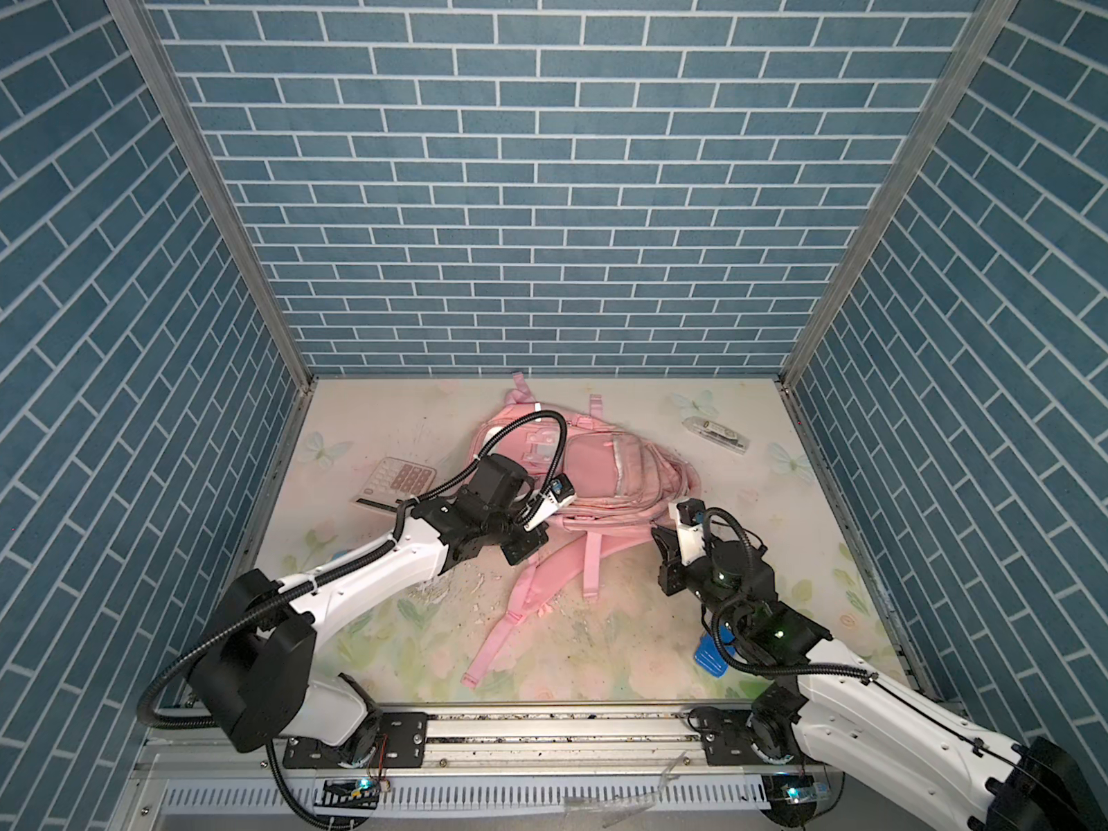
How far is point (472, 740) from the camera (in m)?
0.765
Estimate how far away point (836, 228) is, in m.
0.987
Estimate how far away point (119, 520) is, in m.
0.704
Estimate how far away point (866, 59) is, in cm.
77.3
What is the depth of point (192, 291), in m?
0.861
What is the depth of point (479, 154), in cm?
86.7
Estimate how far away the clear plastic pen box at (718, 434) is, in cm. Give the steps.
Actual span ≈ 13.6 cm
Opposite edges: (689, 419), (747, 448)
Apparent span = √((747 − 689)² + (448 − 419)²) = 65 px
Focal length ≈ 510 px
Distance from the camera = focal length × actual span ÷ apparent span = 510 × 13.6 ÷ 65 = 106.7 cm
